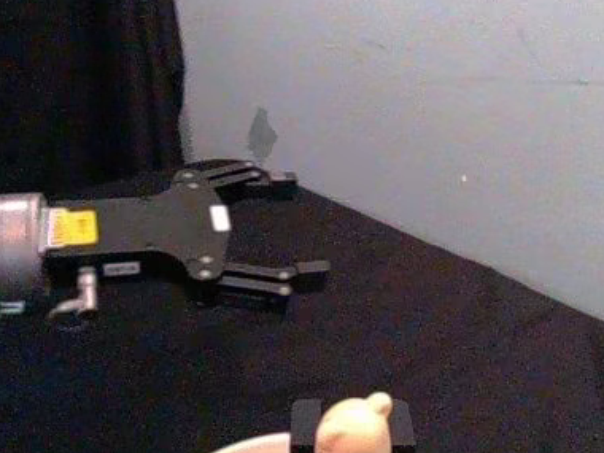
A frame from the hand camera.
What's the distance between the handle at 355,442 and the spot at 59,267? Answer: 23.4 cm.
is the handle at 355,442 closer than 30 cm to the camera
Return a boolean. Answer: True
Work out how far the spot at 210,251 is from the camera's viewpoint. Answer: 33.4 cm.
